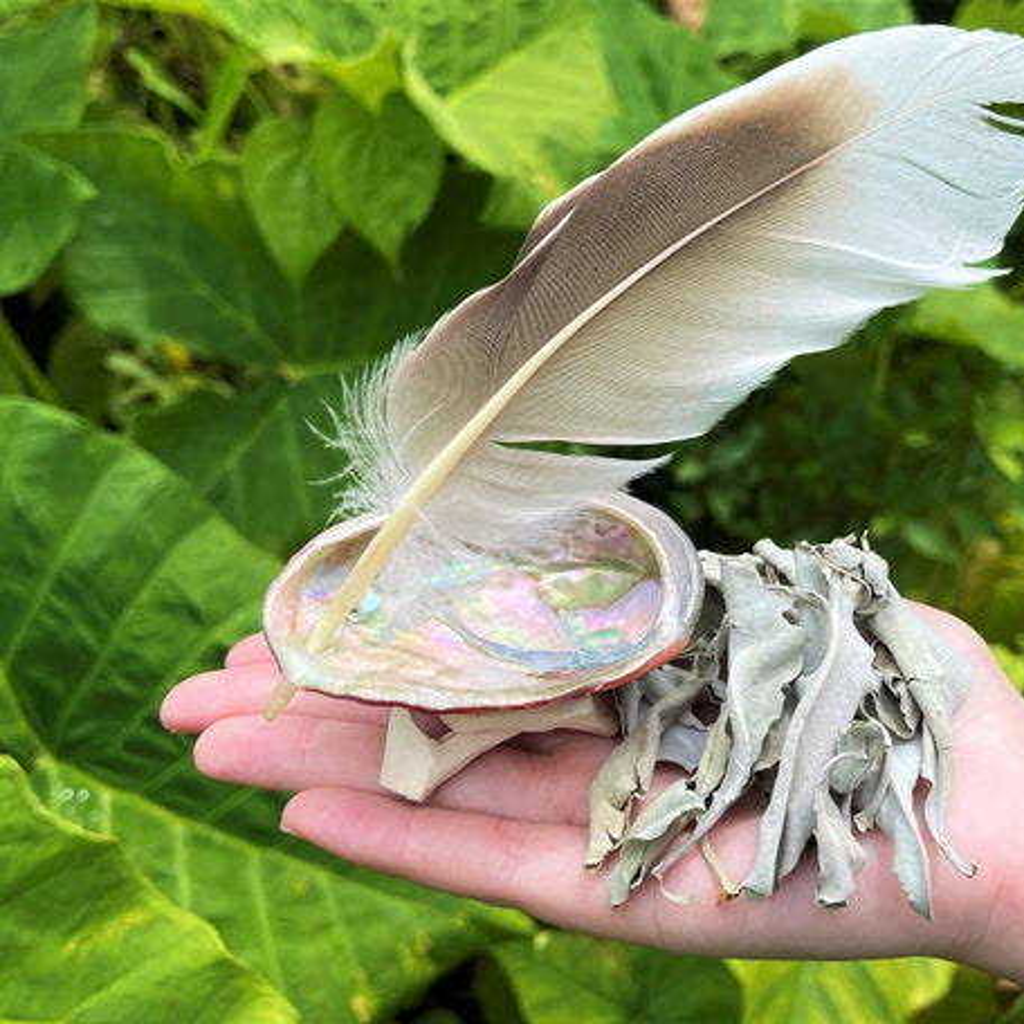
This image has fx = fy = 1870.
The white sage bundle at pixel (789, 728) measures 0.080 m across.
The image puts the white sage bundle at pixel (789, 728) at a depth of 0.360 m.
